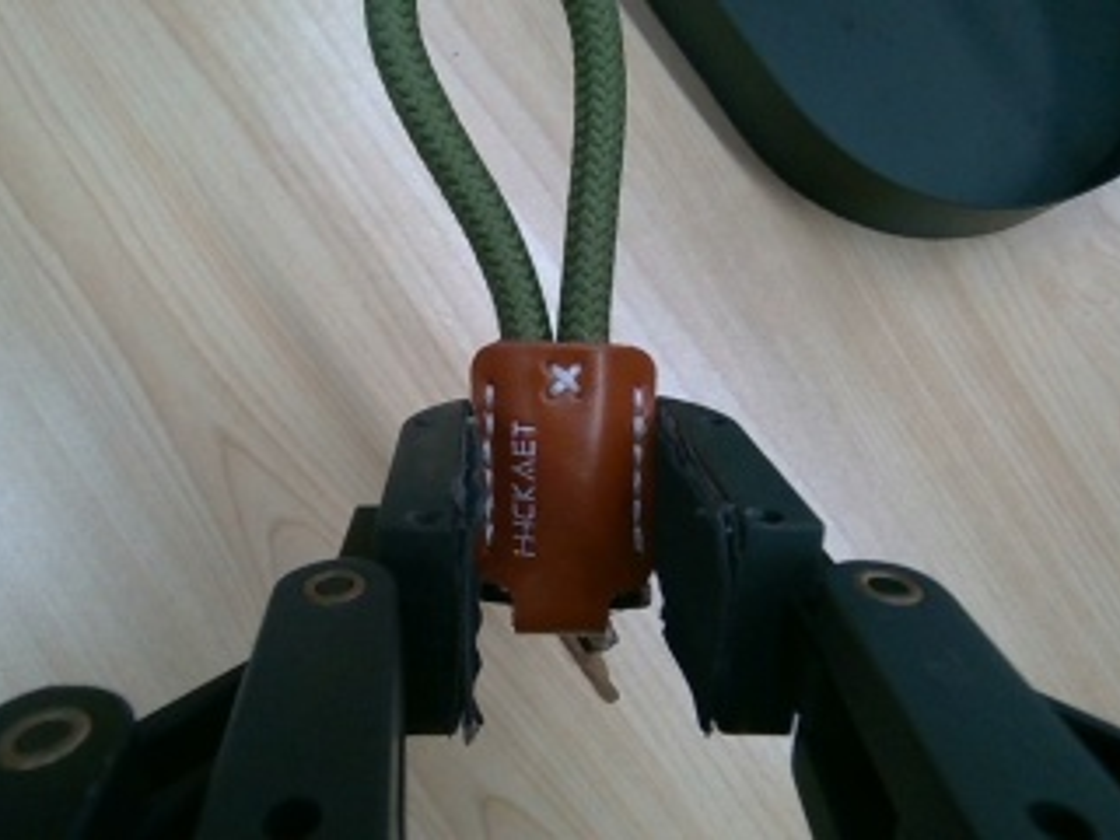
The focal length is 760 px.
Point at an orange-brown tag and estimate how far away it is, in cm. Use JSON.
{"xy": [565, 393], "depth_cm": 9.4}
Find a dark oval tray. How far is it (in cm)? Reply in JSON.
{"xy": [939, 113], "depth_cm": 24.1}
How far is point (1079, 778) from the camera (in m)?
0.049
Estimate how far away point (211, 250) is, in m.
0.226
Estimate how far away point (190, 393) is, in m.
0.222
